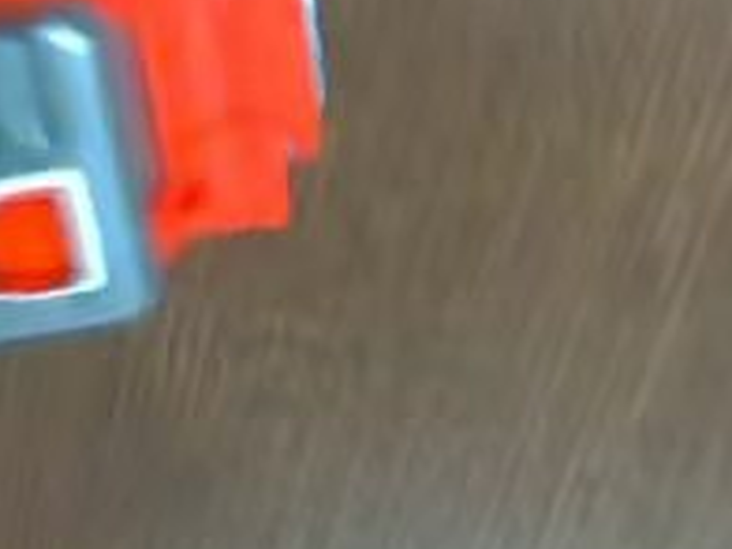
Operator: Distance to the spot at (636, 192) exceeds distance to the spot at (132, 240) by how much in millimetres?
Robot: 94 millimeters
Operator: Distance to the spot at (483, 543) exceeds distance to the spot at (498, 110) by how much in millimetres?
Robot: 33 millimeters
Operator: Let me check the distance from the spot at (498, 110) to the spot at (647, 248). I need it in millimetres.
Robot: 32 millimeters
Operator: need distance the spot at (128, 468) to the spot at (483, 543)
I need it in millimetres.
Robot: 59 millimeters
Operator: the depth at the spot at (334, 364) in millimetres?
Robot: 188 millimeters
Operator: In three-dimensional space, how far apart are the spot at (334, 364) and the spot at (636, 192) in millimetres?
Robot: 51 millimeters
Operator: Quick one: depth of the spot at (128, 468) in millimetres?
Robot: 192 millimeters
